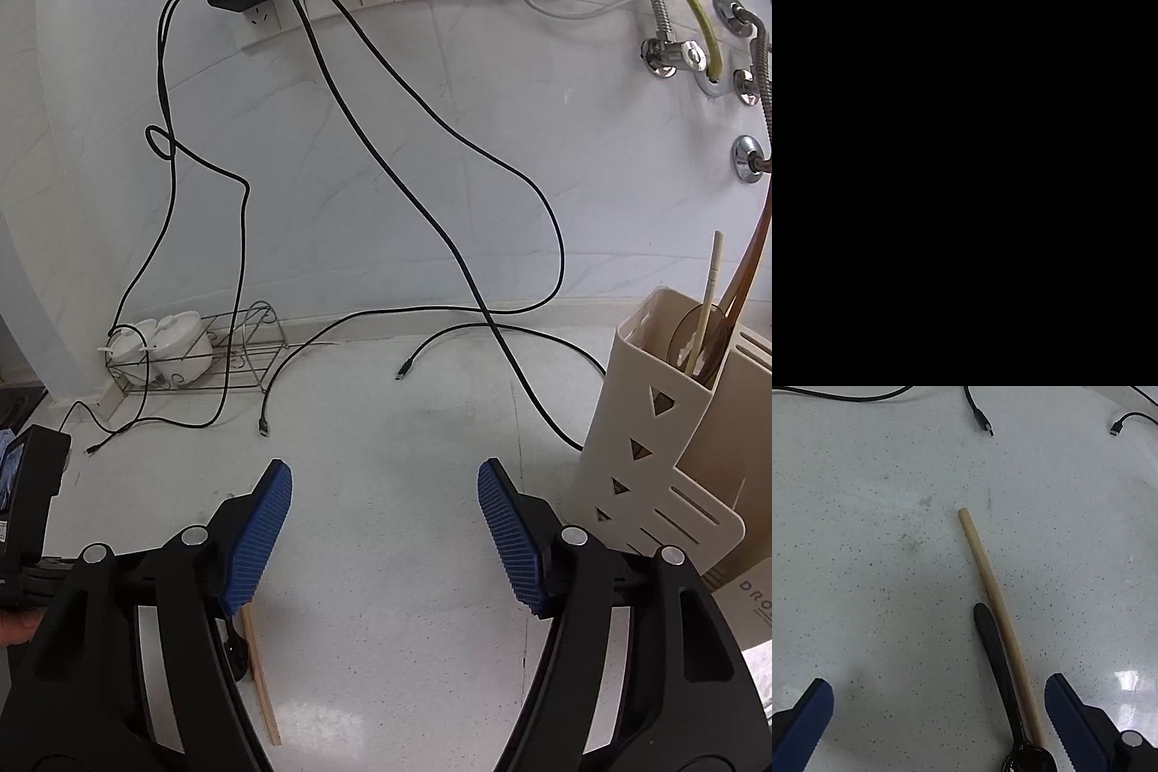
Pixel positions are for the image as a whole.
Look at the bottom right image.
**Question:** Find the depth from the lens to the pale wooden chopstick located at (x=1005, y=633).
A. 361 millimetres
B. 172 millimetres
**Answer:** B. 172 millimetres

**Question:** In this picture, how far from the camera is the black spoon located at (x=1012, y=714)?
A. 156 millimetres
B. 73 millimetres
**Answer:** A. 156 millimetres

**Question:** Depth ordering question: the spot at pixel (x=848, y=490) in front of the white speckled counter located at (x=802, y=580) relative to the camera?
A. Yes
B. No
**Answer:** B. No

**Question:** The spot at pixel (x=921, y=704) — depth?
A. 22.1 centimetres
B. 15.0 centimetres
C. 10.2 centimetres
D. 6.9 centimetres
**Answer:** B. 15.0 centimetres

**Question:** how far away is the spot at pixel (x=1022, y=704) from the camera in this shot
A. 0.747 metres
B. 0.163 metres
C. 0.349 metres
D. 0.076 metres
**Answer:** B. 0.163 metres

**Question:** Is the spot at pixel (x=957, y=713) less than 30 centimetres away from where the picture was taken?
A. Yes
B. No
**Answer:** A. Yes

